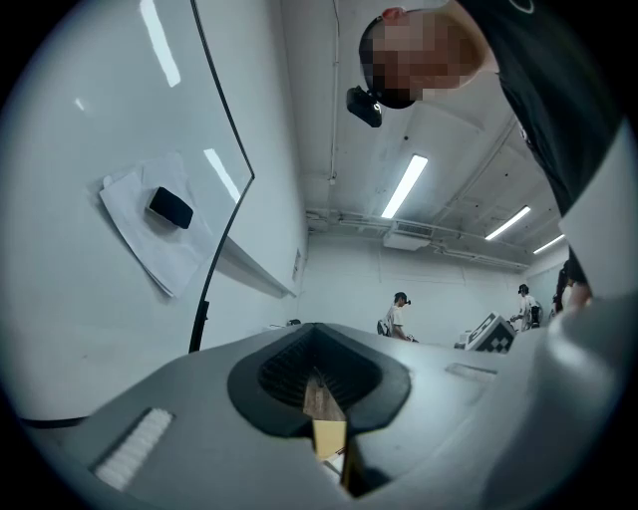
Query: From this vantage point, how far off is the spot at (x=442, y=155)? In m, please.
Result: roughly 1.761 m
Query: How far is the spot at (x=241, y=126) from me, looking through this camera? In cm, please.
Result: roughly 63.9 cm
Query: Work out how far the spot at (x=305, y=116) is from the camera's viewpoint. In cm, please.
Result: roughly 150.4 cm
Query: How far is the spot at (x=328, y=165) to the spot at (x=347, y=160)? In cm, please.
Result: roughly 35.3 cm
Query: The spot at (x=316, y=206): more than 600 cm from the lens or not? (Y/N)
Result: N
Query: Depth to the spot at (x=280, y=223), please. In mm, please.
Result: roughly 1635 mm
